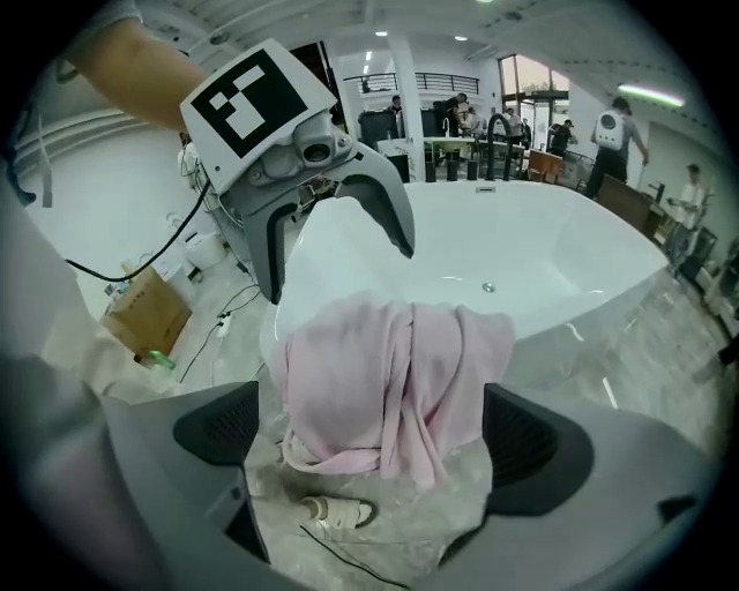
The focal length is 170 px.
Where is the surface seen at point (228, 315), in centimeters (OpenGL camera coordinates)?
(-99.9, -10.8, -106.9)

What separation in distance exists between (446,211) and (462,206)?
8.1 cm

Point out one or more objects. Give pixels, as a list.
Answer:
- bathtub [555, 249]

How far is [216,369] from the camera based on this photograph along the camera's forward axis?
0.81 metres

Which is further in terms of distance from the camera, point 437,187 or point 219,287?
point 219,287

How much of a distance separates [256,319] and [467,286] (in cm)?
128.1

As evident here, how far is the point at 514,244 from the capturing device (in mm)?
755

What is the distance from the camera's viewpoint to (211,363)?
0.85 m

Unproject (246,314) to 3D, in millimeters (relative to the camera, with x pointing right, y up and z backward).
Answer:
(-836, -97, -1081)

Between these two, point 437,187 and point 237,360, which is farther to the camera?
point 237,360

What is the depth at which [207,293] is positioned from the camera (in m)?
1.41

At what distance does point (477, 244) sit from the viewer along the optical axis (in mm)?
771

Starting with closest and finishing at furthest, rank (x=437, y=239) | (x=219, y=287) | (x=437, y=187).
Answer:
(x=437, y=187) → (x=437, y=239) → (x=219, y=287)

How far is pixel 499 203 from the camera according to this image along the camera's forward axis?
0.64m

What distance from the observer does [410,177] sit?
6.691 ft

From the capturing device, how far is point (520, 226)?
696 millimetres

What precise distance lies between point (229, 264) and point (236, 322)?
116.2cm

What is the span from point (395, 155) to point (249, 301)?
7.704 feet
